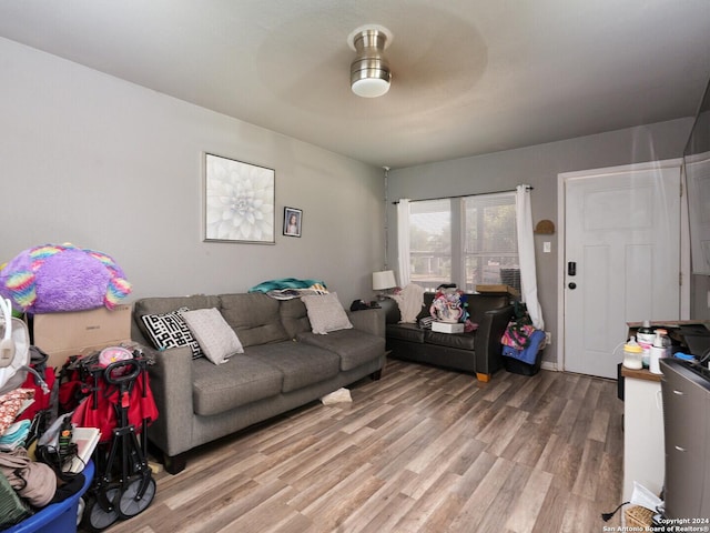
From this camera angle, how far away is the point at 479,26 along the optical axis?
1934 millimetres

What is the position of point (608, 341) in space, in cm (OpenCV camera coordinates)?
(265, 78, 367)

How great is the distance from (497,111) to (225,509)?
3432mm

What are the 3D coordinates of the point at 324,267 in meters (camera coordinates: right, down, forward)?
(-0.37, 0.01, 4.25)

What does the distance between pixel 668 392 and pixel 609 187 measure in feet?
10.4

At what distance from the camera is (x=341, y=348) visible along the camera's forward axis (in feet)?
9.73

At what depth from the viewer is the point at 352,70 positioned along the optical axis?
6.89 ft

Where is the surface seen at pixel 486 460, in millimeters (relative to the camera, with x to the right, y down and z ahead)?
(797, 1174, 2135)

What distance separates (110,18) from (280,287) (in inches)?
92.2

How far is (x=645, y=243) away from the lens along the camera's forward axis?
3473mm

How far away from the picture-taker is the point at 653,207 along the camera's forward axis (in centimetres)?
342

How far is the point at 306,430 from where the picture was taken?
8.22 ft

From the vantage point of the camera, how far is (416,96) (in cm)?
278

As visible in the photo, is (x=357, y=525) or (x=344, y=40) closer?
(x=357, y=525)

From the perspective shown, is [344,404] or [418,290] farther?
[418,290]

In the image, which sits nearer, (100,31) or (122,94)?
(100,31)

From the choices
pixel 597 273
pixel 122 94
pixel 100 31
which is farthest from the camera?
pixel 597 273

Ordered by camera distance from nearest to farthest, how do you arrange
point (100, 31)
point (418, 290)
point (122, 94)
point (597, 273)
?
point (100, 31), point (122, 94), point (597, 273), point (418, 290)

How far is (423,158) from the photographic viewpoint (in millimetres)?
4586

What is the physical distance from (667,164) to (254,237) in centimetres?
400

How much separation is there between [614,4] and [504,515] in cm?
256

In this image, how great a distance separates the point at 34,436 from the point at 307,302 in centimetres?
222

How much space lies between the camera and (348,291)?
4.57m
